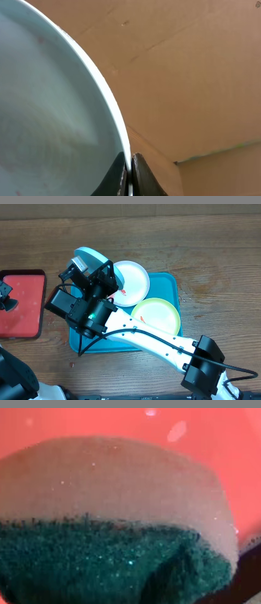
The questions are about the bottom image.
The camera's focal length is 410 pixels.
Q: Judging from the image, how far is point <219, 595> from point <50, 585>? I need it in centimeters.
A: ~18.4 centimeters
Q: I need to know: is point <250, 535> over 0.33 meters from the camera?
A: No
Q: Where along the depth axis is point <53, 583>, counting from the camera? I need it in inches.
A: ~2.8 inches
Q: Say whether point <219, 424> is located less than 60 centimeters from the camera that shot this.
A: Yes
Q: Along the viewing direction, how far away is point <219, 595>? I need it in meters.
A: ~0.239 meters
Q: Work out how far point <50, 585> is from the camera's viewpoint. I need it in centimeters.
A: ~7.0 centimeters
